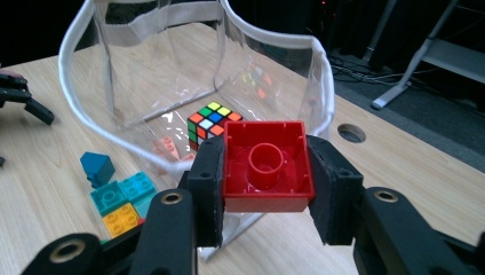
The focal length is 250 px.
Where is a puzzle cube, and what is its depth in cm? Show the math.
Location: (206, 123)
Endpoints: (188, 136), (229, 110)
Size in the image = sqrt((229 - 188)^2 + (136 - 110)^2) = 49 px
Physical size ≈ 6.8 cm
Distance from the camera = focal length * physical size / size in the image = 250 * 6.8 / 49 = 34.7 cm
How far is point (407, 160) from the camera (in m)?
0.400
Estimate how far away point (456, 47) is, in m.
1.506
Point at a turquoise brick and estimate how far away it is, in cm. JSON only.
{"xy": [108, 197], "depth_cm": 28.9}
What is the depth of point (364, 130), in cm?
44.4
